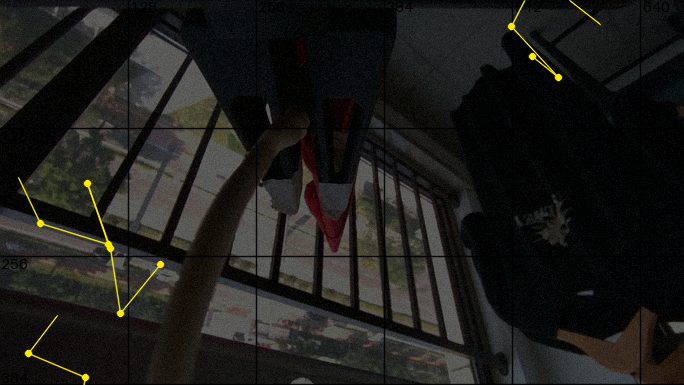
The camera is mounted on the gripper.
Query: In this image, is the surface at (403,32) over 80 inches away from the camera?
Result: no
